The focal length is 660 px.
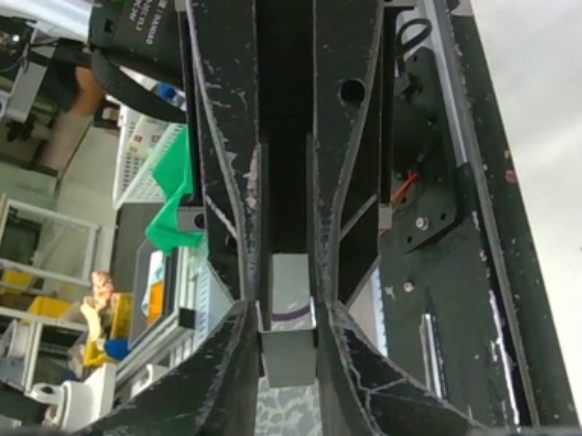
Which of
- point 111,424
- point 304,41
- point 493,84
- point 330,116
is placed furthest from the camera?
point 493,84

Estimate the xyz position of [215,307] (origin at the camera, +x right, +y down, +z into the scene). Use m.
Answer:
(-0.101, 0.120, 0.875)

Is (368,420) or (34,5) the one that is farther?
(34,5)

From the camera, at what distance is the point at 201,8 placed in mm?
200

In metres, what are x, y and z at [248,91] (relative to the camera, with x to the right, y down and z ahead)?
(-0.012, -0.037, 0.195)

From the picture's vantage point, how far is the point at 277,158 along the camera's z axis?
0.713 ft

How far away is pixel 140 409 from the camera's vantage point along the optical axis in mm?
84

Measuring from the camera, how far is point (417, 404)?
0.085 metres

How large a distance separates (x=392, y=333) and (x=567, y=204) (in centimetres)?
18.0

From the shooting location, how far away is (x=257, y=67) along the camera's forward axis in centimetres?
19.8

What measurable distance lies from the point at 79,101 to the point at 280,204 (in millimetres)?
1477

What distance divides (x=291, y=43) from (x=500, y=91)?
0.358 meters

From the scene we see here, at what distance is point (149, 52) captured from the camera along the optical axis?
0.931 ft

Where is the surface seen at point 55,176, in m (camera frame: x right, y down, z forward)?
(-1.936, -0.336, 5.422)

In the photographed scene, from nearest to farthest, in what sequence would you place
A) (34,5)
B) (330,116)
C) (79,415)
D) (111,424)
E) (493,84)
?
(111,424) < (330,116) < (34,5) < (493,84) < (79,415)

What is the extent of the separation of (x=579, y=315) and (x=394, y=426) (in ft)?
1.215

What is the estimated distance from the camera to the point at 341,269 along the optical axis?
0.211m

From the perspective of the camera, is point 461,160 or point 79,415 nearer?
point 461,160

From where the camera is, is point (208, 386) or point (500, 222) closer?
point (208, 386)

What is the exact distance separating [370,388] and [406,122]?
0.534 metres

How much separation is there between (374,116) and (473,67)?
388 millimetres

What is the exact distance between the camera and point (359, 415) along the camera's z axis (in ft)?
0.265

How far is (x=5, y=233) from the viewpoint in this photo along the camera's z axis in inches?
198.51
